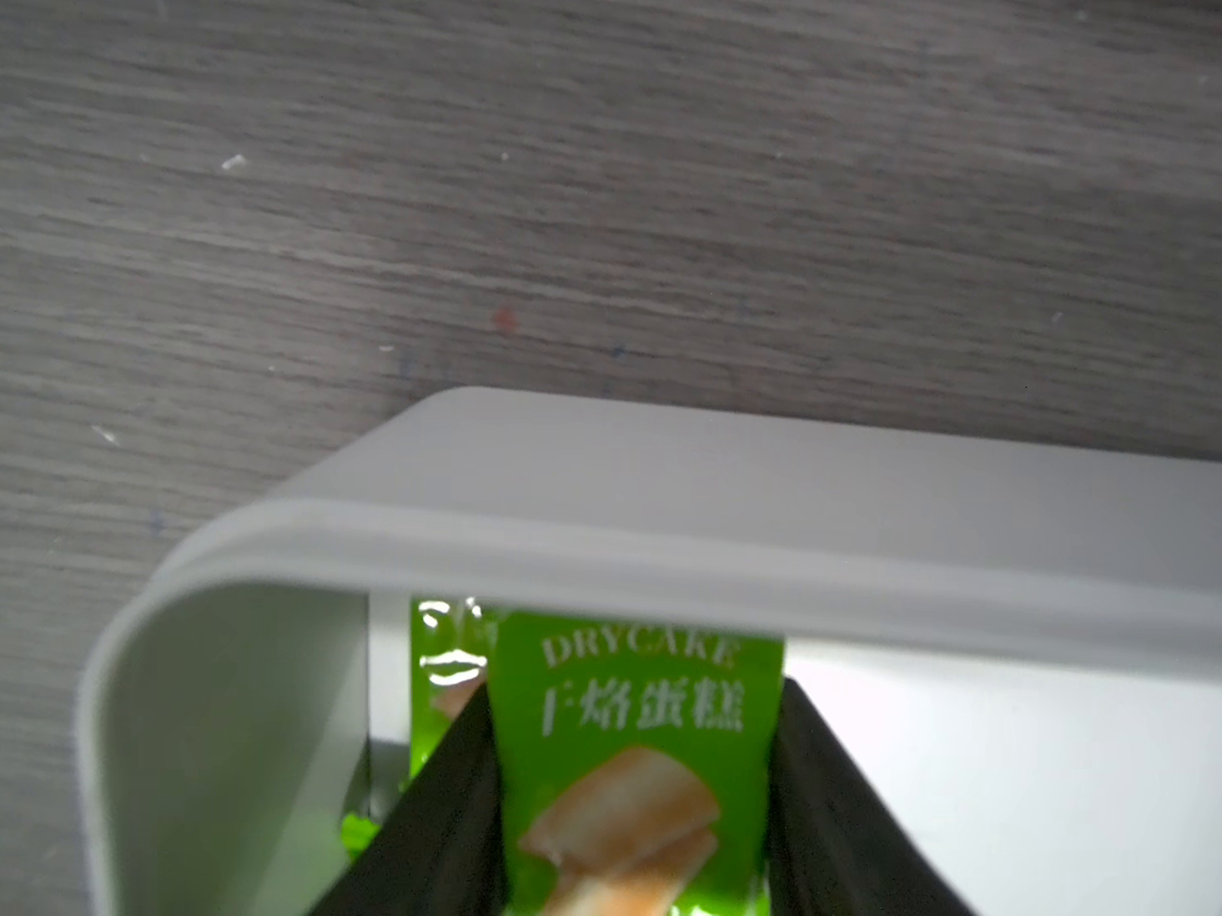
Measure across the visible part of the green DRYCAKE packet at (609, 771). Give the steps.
Real span ≈ 3.2 cm
Edge pixels: (501, 762), (768, 786)
Span in the image = sqrt((768 - 501)^2 + (786 - 762)^2) = 268 px
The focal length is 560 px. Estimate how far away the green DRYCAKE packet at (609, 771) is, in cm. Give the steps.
Depth = focal length * real span / span in the image = 560 * 3.2 / 268 = 6.7 cm
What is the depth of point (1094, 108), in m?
0.091
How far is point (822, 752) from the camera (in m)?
0.062
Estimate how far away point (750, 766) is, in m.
0.066
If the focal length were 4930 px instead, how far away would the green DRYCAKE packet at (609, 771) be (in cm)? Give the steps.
Depth = focal length * real span / span in the image = 4930 * 3.2 / 268 = 58.9 cm
